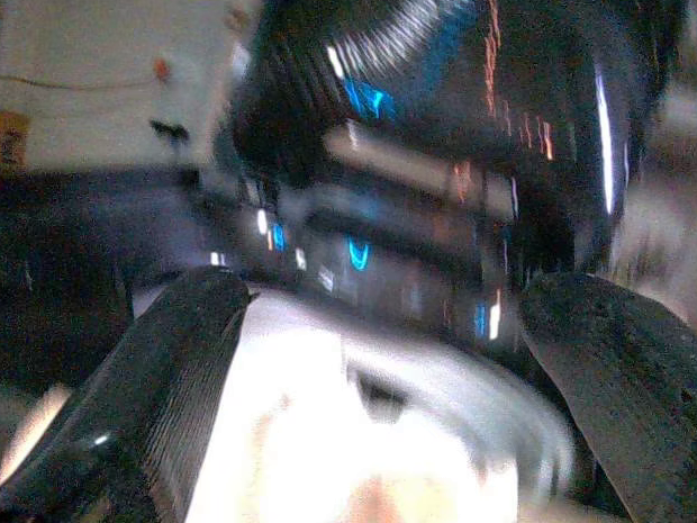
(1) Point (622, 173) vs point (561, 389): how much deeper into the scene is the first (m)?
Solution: 0.370 metres
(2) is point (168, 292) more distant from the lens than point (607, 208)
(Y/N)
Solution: N
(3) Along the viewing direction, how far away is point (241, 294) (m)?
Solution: 0.095 metres
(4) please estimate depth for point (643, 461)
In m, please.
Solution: 0.068 metres
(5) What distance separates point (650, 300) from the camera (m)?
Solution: 0.079 metres
